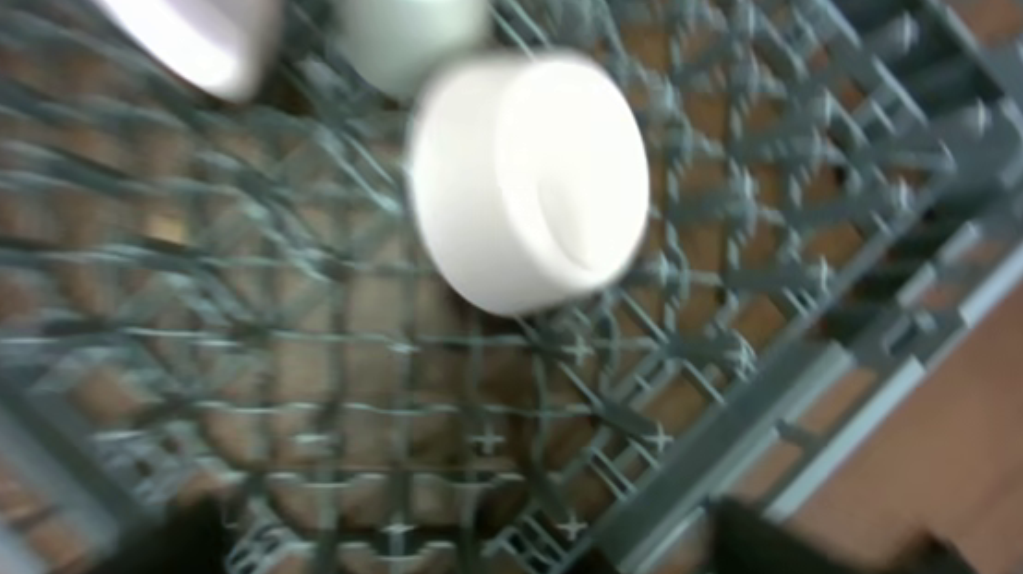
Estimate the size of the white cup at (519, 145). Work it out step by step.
Physical span ≈ 10.9 cm
Endpoints: (497, 54), (559, 301)
Apparent span = √((559 − 497)² + (301 − 54)²) = 255 px
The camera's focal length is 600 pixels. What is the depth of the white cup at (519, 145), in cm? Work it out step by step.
Distance from the camera = focal length × physical span ÷ apparent span = 600 × 10.9 ÷ 255 = 25.6 cm
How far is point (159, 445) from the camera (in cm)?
31.4
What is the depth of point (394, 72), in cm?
27.7
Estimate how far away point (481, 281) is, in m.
0.252
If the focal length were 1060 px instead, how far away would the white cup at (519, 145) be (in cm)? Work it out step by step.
Distance from the camera = focal length × physical span ÷ apparent span = 1060 × 10.9 ÷ 255 = 45.3 cm
